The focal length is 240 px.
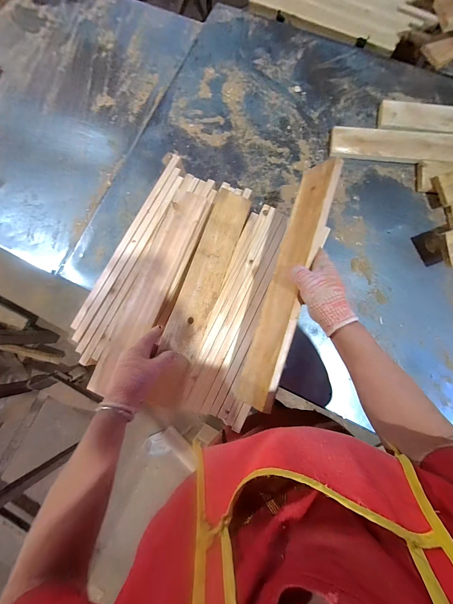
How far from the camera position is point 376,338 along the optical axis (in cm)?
61.9

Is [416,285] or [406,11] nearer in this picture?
[416,285]

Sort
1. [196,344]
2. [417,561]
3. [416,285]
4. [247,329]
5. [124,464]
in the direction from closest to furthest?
[417,561], [196,344], [247,329], [416,285], [124,464]

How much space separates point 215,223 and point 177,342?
27.9cm

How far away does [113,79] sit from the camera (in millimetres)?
781

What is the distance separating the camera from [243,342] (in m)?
0.547

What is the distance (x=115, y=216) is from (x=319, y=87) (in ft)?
2.391

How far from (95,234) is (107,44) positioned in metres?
0.675

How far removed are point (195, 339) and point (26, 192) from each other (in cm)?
72.9

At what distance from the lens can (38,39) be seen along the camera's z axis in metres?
0.828

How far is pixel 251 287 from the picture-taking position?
21.99 inches

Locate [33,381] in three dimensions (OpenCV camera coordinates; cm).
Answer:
(-88.0, 36.3, 110.2)

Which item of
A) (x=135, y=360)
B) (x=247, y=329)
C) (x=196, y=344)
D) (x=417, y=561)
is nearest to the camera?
(x=417, y=561)

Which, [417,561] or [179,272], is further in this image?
[179,272]

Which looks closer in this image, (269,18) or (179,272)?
(179,272)

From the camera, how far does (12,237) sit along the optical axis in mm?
709

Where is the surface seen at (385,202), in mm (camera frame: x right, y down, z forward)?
(442, -276, 672)

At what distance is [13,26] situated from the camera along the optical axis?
839 millimetres

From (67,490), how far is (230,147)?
84.2 centimetres

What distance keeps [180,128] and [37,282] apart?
1626 millimetres

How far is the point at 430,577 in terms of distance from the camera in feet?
0.510

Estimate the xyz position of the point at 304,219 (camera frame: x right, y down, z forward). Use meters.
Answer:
(0.147, -0.156, 0.455)

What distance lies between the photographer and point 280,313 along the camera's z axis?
432 millimetres
